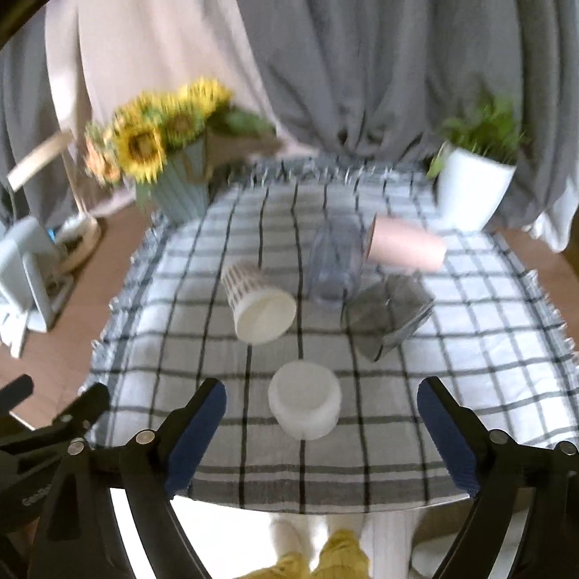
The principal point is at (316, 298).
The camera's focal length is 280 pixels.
- Hey, could you tell me where the potted plant sits relative to the gripper camera? Give me x, y, z in inches, with the axes defined as x right, y up, z backward.
= (10.1, 8.2, -14.2)
